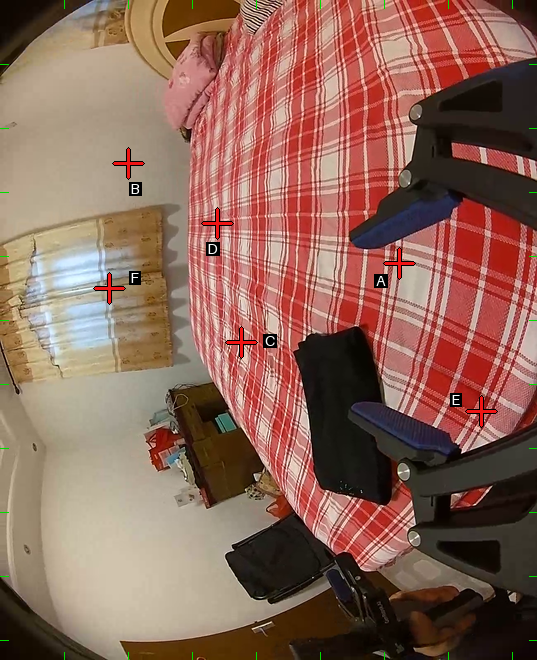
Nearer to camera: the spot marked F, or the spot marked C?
the spot marked C

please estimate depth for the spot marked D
859mm

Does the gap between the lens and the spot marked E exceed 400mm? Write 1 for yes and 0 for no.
0

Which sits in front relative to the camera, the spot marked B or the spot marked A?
the spot marked A

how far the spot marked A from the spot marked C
597mm

